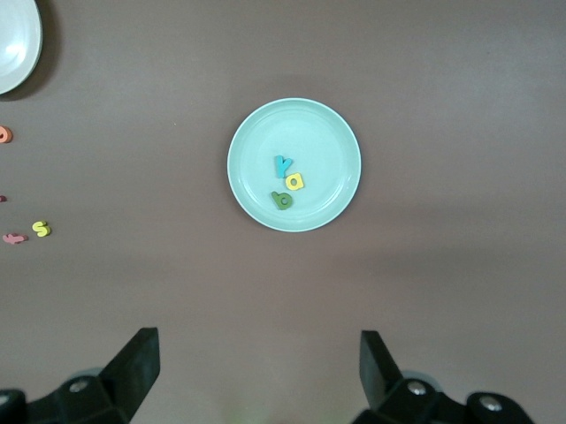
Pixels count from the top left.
1. In a right-to-left scan of the image, is the cream-white plate at pixel (20,19) met after or before the midpoint?
after
2. Which side of the image centre has room free of the cream-white plate at pixel (20,19), right or left?
right
